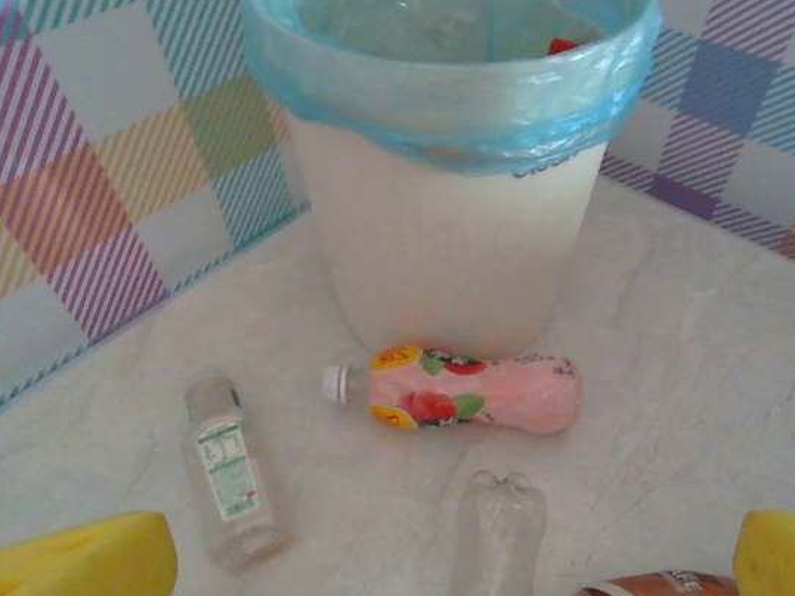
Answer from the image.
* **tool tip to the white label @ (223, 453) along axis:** 26 cm
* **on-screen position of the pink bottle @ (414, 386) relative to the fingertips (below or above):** above
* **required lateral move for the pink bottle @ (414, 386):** left
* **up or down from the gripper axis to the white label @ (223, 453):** down
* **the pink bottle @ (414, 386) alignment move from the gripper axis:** left: 3 cm and down: 17 cm
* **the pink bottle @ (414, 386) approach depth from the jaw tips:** 32 cm
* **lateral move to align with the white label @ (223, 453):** left: 16 cm
